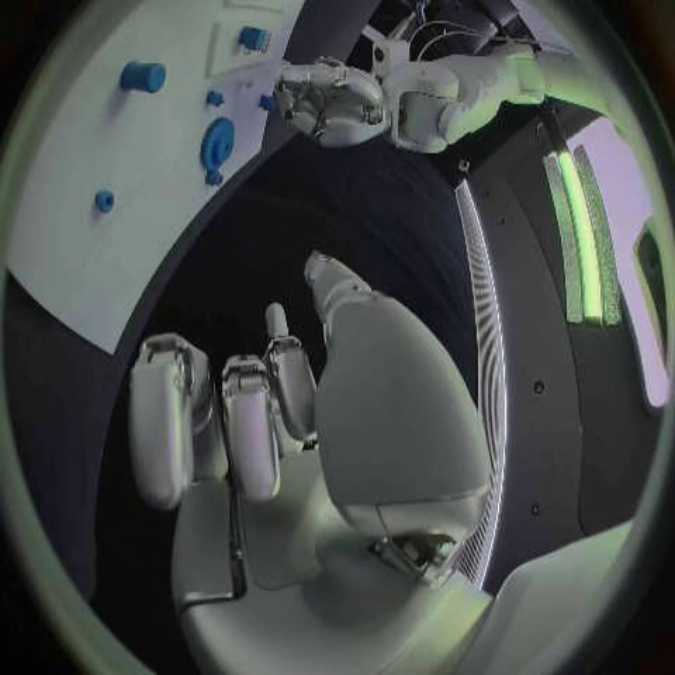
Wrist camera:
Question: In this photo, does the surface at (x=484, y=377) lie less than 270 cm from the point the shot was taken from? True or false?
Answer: true

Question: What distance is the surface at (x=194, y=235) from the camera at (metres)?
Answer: 0.265

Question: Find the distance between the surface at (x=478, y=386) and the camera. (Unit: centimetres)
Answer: 118.1

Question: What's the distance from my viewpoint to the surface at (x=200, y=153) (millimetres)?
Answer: 165

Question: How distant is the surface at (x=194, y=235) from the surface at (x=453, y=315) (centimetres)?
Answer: 144.9

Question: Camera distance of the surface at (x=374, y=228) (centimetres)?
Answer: 98.5

